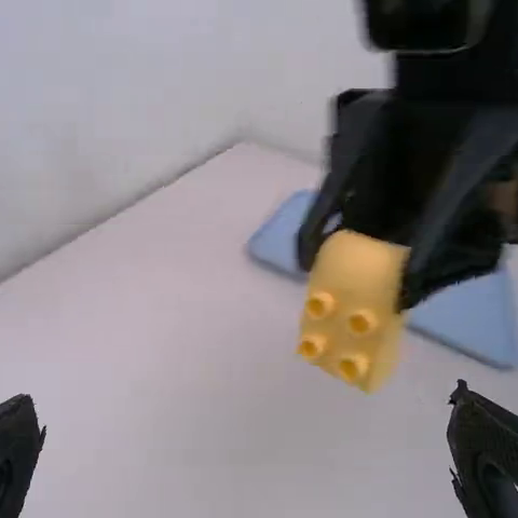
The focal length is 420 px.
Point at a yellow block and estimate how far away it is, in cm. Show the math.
Pixel: (352, 326)
Edges: (343, 378), (367, 236)
Size in pixels = sqrt((367 - 343)^2 + (378 - 236)^2) = 144 px
Real size: about 4.7 cm
Depth = focal length * real size / size in pixels = 420 * 4.7 / 144 = 13.7 cm
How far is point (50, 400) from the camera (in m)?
0.35
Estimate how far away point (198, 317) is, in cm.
46.5
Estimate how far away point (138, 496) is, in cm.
30.6
